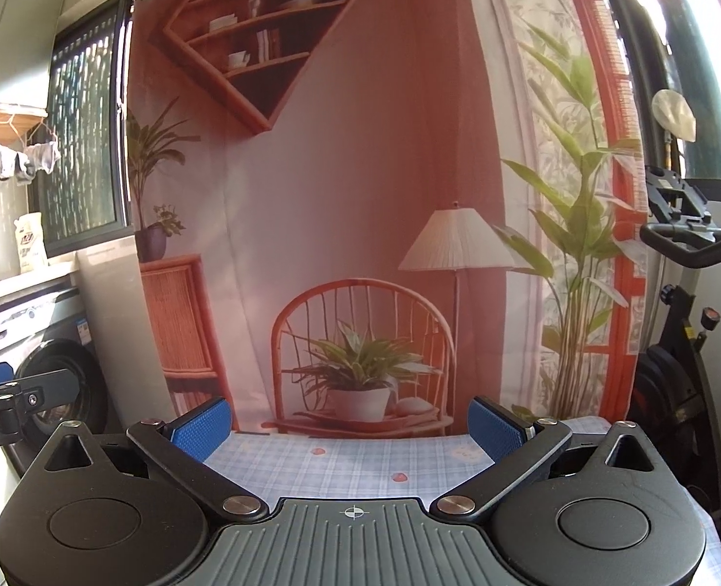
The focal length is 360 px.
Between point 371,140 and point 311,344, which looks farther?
point 311,344

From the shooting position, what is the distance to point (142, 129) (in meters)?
0.76

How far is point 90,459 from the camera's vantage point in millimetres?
56

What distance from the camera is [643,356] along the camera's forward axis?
85.1cm

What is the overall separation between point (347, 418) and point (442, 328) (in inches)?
12.95

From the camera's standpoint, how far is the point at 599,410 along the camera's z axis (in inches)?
31.55

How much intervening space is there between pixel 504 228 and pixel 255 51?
69.8cm

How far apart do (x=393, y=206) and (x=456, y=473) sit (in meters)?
0.55

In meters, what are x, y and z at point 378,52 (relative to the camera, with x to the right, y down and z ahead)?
(0.044, -0.522, 0.665)

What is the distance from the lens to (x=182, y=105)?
2.424 ft

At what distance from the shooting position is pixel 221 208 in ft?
2.57

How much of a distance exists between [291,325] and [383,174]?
395mm

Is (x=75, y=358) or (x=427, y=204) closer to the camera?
(x=427, y=204)

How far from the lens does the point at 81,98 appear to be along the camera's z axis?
4.410 feet

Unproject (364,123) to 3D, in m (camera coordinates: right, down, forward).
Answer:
(0.011, -0.356, 0.710)

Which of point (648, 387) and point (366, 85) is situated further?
point (648, 387)

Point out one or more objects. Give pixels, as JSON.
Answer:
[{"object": "exercise bike", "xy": [678, 314]}]

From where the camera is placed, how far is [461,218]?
738mm
